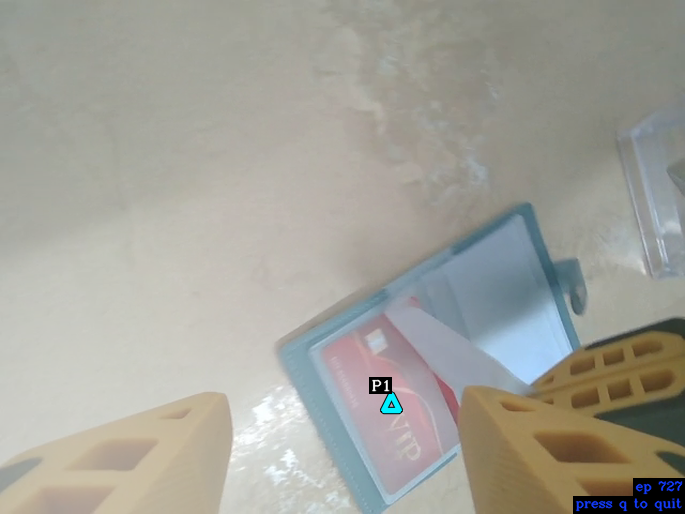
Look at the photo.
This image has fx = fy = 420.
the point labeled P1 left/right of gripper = Right.
